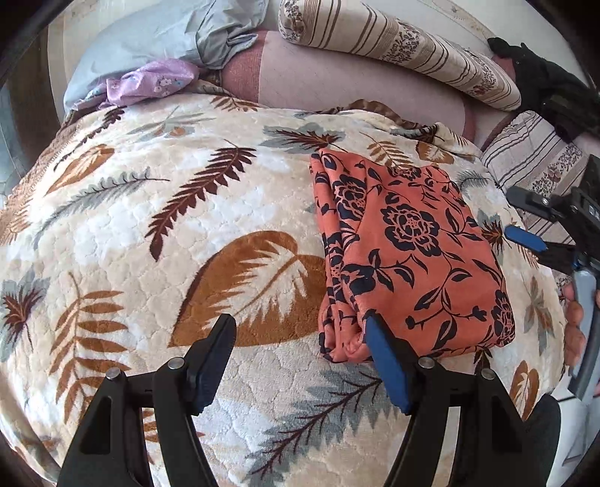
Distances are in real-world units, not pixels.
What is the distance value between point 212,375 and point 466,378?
10.2cm

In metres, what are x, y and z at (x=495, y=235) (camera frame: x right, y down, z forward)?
(0.372, -0.042, 0.316)

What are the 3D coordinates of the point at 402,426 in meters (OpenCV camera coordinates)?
(0.084, 0.138, 0.135)

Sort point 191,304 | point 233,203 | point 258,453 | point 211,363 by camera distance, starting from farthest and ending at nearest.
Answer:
1. point 233,203
2. point 191,304
3. point 258,453
4. point 211,363

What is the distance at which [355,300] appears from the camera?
139 mm

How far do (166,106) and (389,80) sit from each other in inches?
20.85

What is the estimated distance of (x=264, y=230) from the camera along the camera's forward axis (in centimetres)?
23.2

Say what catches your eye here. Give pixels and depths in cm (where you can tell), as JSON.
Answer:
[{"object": "purple cloth", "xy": [150, 81]}, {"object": "orange floral garment", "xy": [409, 255], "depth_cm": 18.8}]

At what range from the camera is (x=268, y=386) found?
0.147 m

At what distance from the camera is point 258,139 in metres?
0.335

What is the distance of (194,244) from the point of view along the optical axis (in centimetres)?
20.9

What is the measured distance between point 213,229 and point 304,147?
0.691ft

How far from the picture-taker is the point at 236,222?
23.3 centimetres

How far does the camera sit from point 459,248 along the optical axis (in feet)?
0.688

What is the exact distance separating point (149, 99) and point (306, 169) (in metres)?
0.423

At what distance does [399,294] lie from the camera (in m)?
0.157

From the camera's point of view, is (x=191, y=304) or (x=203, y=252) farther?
(x=203, y=252)

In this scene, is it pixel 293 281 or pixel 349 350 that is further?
pixel 293 281
